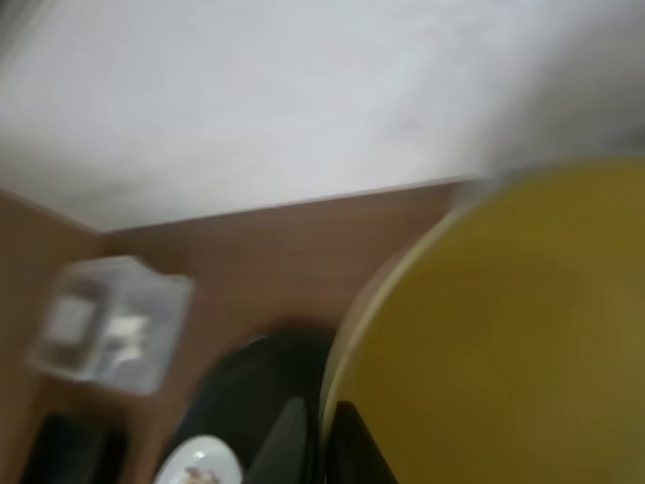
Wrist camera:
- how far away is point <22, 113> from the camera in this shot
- Its depth is about 677 millimetres.
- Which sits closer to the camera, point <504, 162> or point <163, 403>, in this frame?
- I'd say point <504, 162>.
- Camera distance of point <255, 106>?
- About 502 millimetres.
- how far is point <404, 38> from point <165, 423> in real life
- Just about 589 millimetres.
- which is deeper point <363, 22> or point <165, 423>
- Point <165, 423> is deeper.
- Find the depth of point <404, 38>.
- Its depth is about 360 millimetres.
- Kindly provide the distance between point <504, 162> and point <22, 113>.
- My estimate is 615 millimetres.
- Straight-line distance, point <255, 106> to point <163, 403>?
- They're about 453 millimetres apart.
